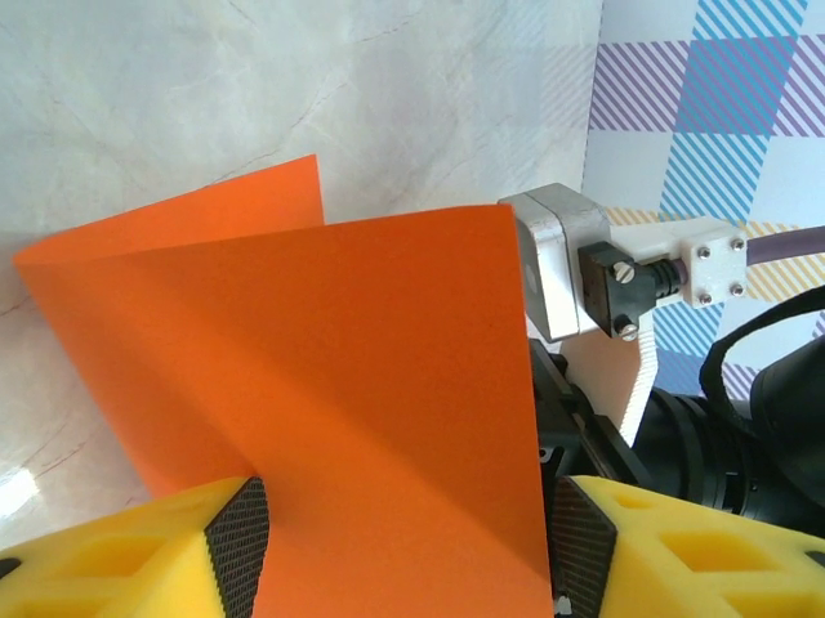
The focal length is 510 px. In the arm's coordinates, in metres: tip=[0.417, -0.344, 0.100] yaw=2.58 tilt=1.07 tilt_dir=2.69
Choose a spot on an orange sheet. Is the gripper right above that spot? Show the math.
Orange sheet: at (344, 361)
Going straight down, the gripper lands at: (409, 501)
Gap right in the image ≈ -0.008 m
Gap up in the image ≈ 0.030 m
Image right, in the arm's axes = (cos(yaw), sin(yaw)) = (cos(2.58), sin(2.58)) = (-0.846, 0.533)
Image up, in the arm's axes = (-sin(yaw), cos(yaw)) = (-0.533, -0.846)
Move = gap right · image right + gap up · image up = -0.008 · (-0.846, 0.533) + 0.030 · (-0.533, -0.846) = (-0.009, -0.030) m
New position = tip + move = (0.417, -0.344) + (-0.009, -0.030) = (0.408, -0.374) m
Distance to move = √((-0.009)² + (-0.030)²) = 0.031 m
Lined up (within 0.02 m)? 0.031 ≥ 0.02, so no
